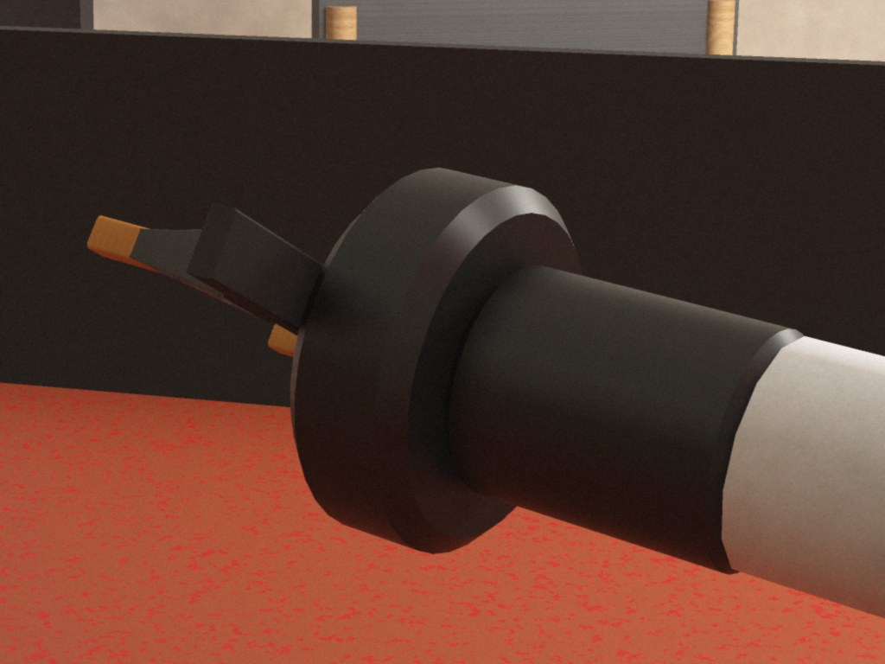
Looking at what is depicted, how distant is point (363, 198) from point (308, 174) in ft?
0.11

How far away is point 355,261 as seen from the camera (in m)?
0.39

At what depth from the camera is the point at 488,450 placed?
0.39 m

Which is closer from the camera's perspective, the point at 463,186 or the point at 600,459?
the point at 600,459

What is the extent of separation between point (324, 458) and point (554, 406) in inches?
1.89

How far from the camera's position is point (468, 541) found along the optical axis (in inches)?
16.54

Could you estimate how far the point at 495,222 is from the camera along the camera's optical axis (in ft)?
1.29

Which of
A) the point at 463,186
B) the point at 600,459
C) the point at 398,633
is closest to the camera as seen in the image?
the point at 600,459

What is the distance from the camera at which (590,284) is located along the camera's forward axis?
39.3 cm

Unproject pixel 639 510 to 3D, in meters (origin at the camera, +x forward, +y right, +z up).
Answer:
(0.372, 0.037, -0.033)

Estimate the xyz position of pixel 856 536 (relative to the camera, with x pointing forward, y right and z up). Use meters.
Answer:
(0.348, 0.072, -0.035)

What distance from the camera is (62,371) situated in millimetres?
1209

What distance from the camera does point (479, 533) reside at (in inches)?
16.44

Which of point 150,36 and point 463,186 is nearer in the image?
point 463,186

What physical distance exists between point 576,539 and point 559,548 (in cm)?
1.4

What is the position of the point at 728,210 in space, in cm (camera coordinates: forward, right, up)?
(108.9, 15.4, 6.6)

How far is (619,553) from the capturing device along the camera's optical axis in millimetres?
847

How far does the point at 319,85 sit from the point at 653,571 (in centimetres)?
41.5

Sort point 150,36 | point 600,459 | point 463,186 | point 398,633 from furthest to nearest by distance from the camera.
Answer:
point 150,36 → point 398,633 → point 463,186 → point 600,459

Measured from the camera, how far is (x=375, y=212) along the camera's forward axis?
39.5 cm
